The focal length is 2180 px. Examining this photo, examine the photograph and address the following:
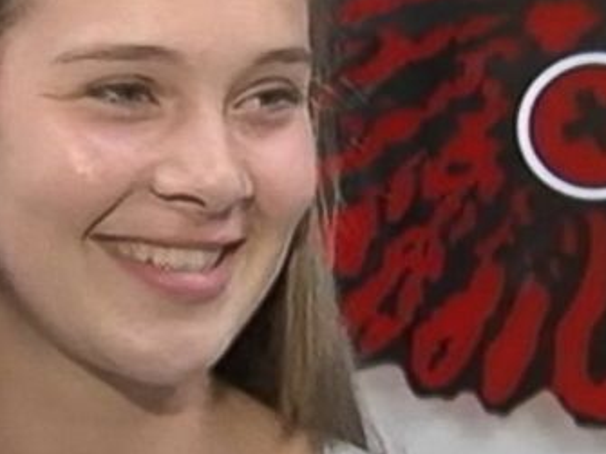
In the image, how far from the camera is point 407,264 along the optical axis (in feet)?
4.03

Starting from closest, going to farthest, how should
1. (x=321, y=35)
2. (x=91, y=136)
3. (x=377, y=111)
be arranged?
(x=91, y=136)
(x=321, y=35)
(x=377, y=111)

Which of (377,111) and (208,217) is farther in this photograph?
(377,111)

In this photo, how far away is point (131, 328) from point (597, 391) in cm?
57

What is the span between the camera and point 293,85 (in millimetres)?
749

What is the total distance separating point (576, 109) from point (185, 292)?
0.54 m

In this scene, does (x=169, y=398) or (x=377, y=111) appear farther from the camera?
(x=377, y=111)

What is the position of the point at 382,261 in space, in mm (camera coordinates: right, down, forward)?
(45, 19, 1227)

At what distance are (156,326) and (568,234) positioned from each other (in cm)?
54

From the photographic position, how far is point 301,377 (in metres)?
0.83

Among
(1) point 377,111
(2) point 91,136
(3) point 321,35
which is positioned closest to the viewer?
(2) point 91,136

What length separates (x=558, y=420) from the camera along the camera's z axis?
125 cm

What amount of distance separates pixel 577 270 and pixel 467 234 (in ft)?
0.22

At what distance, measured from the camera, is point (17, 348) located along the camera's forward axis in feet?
2.52

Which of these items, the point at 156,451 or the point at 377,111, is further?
the point at 377,111

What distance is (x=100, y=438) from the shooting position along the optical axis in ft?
2.56

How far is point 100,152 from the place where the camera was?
0.71m

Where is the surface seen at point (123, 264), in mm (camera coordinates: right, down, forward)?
(-60, 13, 724)

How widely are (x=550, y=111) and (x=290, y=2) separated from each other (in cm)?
50

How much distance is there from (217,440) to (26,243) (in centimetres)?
13

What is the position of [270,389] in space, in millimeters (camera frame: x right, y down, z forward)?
(-13, 63, 838)

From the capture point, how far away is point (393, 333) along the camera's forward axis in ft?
4.05

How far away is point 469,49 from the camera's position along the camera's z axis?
1215 millimetres
